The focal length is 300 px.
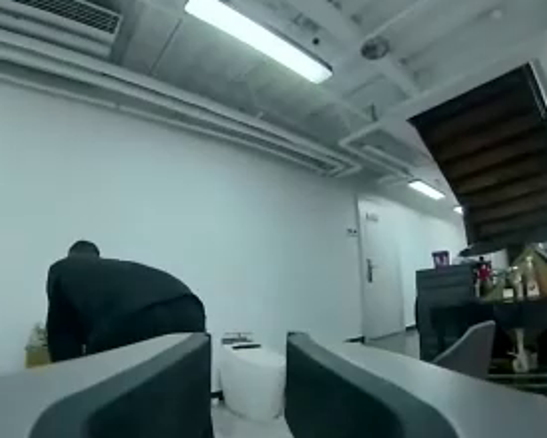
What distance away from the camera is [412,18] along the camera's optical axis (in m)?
1.95

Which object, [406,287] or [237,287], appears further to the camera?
[406,287]

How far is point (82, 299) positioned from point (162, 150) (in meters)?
2.00

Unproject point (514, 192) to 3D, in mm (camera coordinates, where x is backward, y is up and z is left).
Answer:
(-3047, 266, -2834)

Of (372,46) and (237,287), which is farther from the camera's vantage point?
(237,287)

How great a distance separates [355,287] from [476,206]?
6.169ft

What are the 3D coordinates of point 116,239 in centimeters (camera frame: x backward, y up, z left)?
(-225.6, -18.6, 127.6)

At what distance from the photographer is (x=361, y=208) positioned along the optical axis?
14.277 ft

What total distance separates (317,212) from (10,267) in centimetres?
322.5

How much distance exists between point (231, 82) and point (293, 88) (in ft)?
2.02

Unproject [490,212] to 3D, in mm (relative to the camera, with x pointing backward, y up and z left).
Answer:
(-3473, 49, -2803)

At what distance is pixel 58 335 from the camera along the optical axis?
3.078ft

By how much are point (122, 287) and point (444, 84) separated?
2.88 meters

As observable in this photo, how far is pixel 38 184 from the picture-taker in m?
1.93

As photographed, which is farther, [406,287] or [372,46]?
[406,287]

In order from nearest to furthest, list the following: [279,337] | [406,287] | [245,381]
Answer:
1. [245,381]
2. [279,337]
3. [406,287]

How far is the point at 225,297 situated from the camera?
2.77m

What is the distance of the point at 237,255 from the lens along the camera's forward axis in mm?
2932

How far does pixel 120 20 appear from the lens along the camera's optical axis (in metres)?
1.69

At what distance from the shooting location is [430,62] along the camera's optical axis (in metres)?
2.41

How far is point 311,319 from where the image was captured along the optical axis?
3.37 metres

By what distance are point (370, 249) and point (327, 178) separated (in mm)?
1257

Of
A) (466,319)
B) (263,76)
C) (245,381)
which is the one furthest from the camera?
(263,76)
